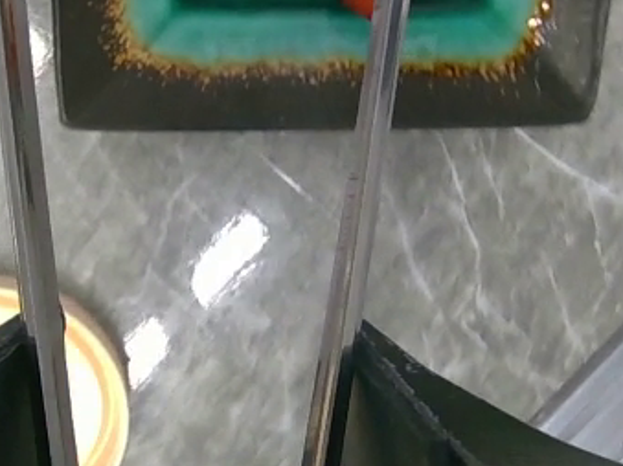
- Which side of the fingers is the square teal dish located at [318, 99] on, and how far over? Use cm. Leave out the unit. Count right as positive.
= 4.0
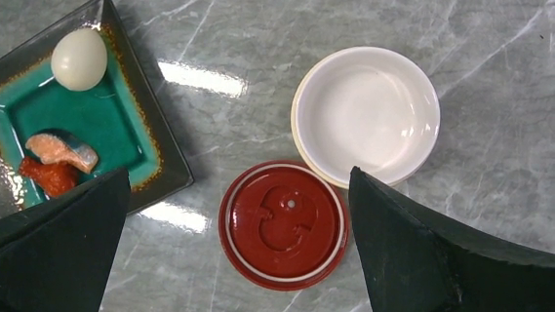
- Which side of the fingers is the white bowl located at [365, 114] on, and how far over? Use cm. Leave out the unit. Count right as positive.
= 10.5
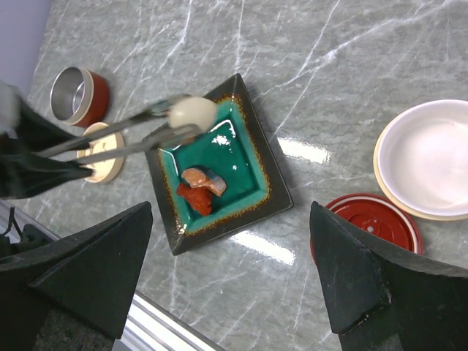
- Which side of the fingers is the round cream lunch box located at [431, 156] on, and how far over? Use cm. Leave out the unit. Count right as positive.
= 20.7
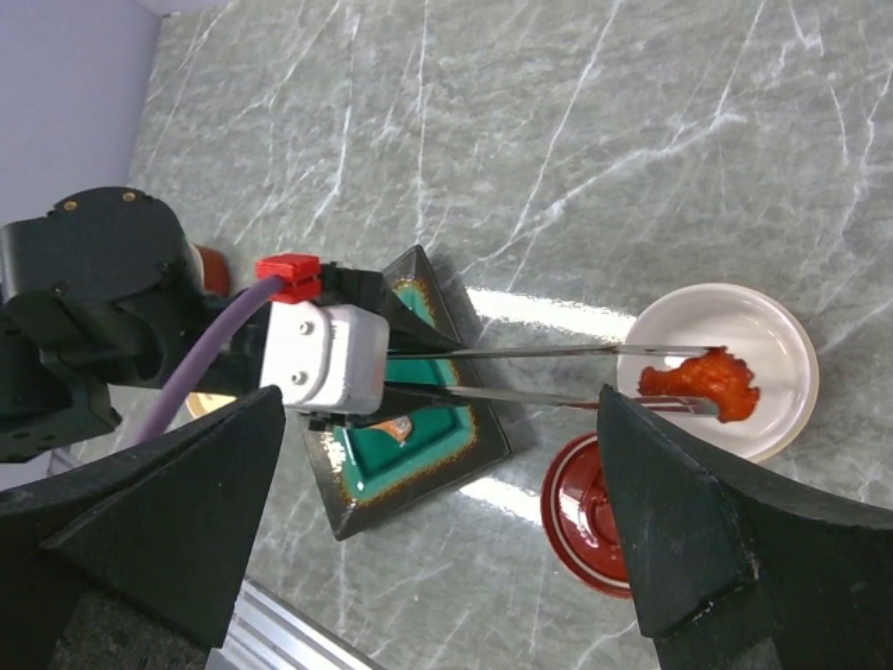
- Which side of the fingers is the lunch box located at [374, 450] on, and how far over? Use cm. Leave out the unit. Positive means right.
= -7.4
